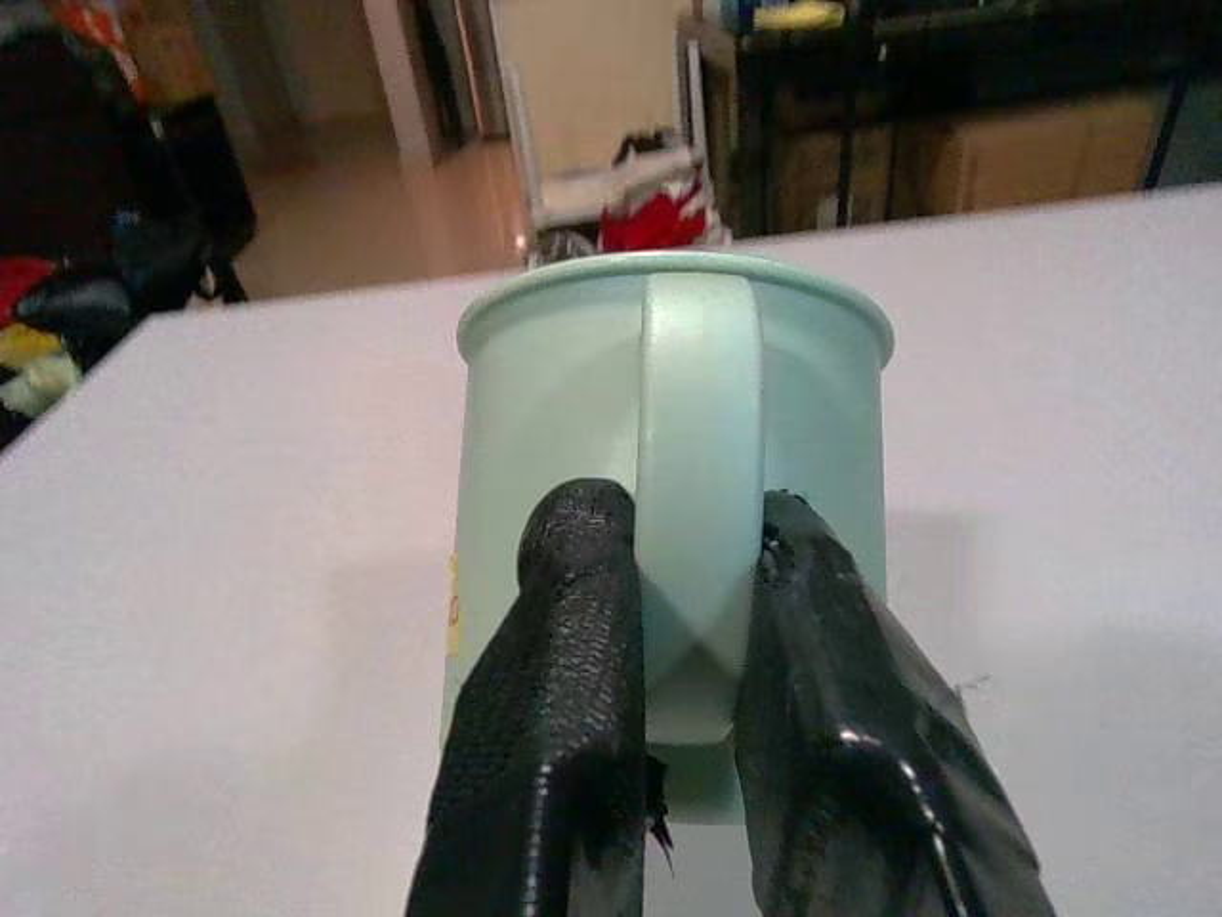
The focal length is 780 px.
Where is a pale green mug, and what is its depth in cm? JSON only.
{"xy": [701, 381], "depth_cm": 8.7}
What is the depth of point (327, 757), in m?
0.232
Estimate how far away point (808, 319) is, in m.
0.112
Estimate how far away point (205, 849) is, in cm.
21.1
